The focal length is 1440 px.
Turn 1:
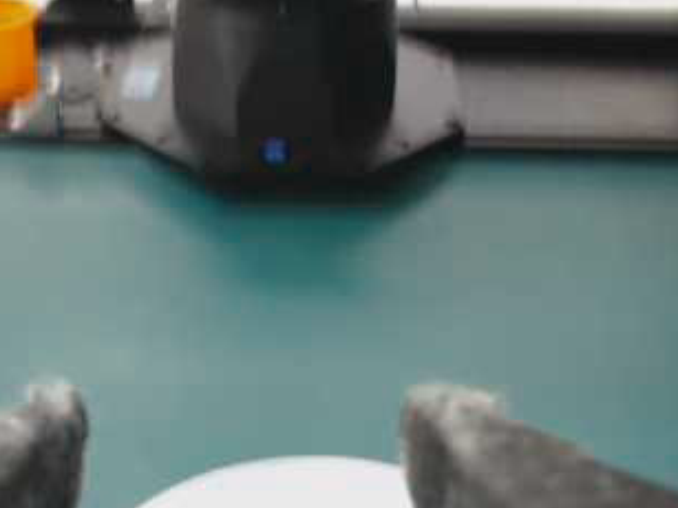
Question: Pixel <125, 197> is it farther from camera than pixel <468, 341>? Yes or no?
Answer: Yes

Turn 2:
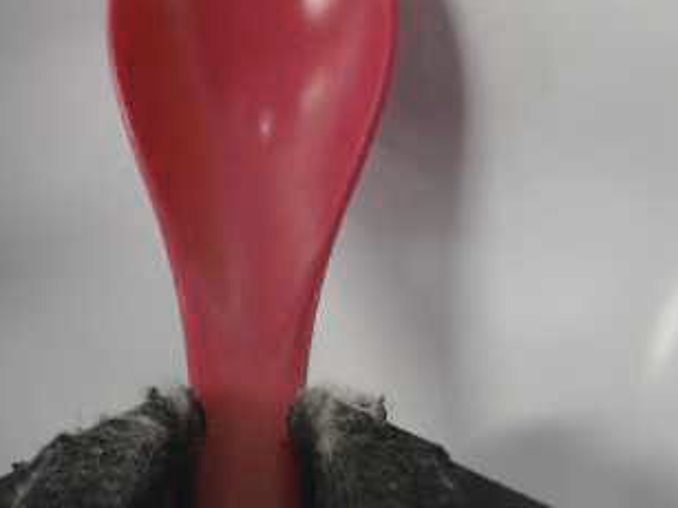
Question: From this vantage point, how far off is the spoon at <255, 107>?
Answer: 0.182 metres

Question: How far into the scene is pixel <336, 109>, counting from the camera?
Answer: 0.182 metres

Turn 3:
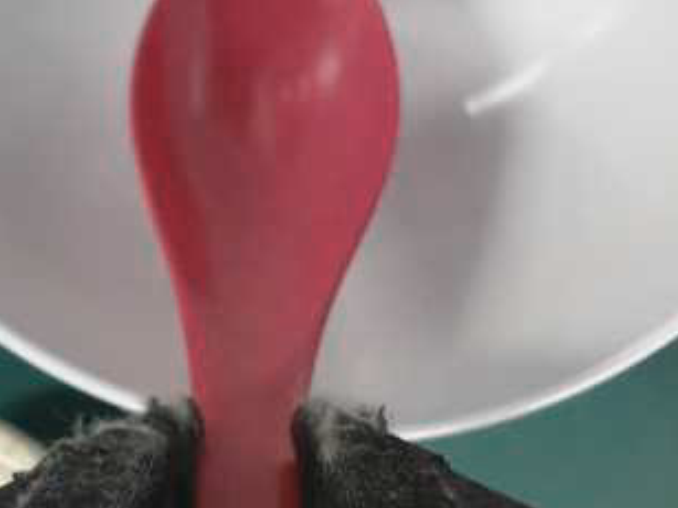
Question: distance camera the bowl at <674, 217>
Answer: 0.192 metres

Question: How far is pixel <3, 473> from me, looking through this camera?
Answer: 0.246 metres

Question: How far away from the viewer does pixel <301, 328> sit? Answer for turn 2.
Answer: 0.173 metres

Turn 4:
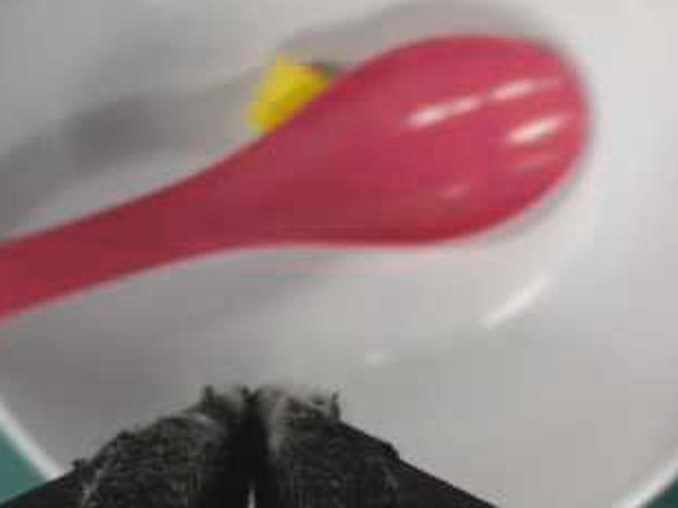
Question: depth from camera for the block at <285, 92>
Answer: 0.292 metres

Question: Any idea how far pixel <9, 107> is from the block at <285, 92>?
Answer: 0.055 metres

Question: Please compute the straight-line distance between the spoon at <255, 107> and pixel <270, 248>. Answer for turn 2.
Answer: 0.019 metres

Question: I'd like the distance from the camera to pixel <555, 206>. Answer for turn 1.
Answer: 0.755 metres

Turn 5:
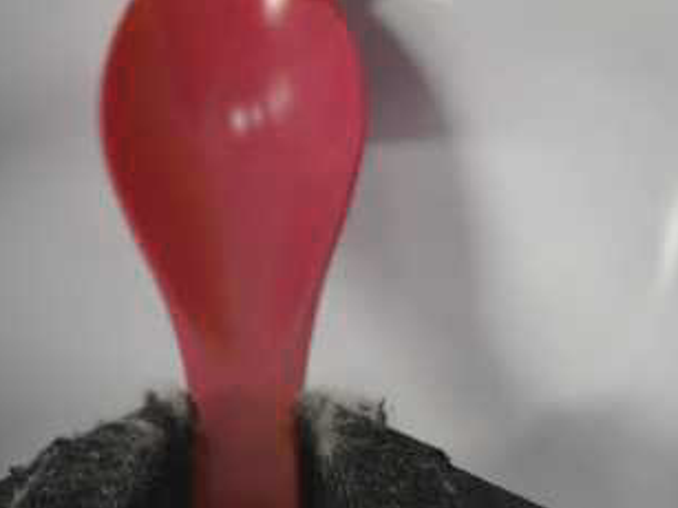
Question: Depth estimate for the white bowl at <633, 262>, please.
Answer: 0.206 metres

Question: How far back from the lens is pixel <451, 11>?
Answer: 0.217 metres

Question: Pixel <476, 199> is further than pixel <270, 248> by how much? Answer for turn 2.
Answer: 0.028 metres

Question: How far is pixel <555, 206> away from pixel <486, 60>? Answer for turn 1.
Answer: 0.184 metres

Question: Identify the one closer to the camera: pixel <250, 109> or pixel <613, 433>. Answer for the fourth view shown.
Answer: Pixel <613, 433>

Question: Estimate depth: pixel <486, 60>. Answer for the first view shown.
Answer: 0.911 metres

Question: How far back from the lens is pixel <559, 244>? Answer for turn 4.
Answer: 0.285 metres

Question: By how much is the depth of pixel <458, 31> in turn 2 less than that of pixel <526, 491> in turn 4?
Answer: 0.055 metres

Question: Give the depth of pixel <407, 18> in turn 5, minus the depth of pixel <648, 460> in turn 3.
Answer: -0.039 metres

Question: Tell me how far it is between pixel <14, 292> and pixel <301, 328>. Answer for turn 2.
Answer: 0.055 metres

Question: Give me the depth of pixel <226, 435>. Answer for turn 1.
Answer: 0.575 metres

